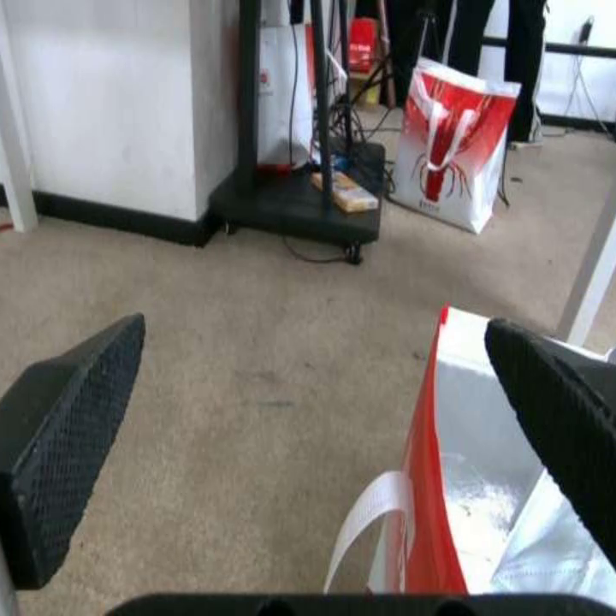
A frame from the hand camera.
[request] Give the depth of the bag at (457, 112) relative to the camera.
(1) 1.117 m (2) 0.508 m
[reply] 1
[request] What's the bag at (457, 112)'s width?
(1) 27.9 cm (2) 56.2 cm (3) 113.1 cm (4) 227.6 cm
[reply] 1
